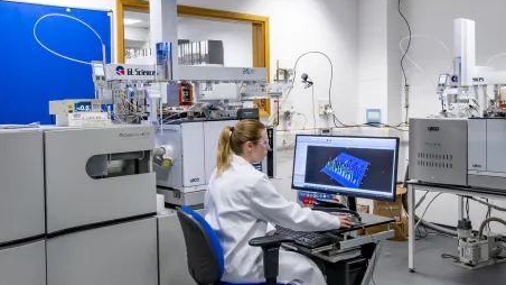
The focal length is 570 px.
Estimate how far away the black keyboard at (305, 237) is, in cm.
267.2
